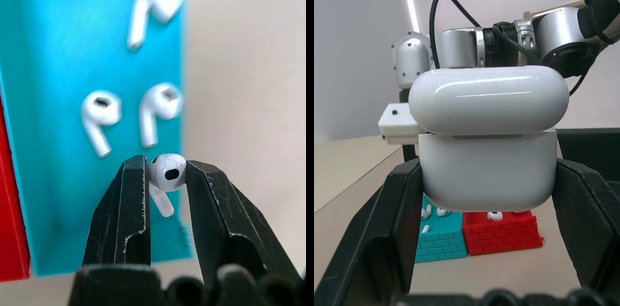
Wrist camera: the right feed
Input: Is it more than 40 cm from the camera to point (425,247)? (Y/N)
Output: N.
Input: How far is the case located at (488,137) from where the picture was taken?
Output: About 8.6 cm.
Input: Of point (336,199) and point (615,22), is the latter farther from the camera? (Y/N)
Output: N.
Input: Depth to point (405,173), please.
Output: About 8.1 cm.
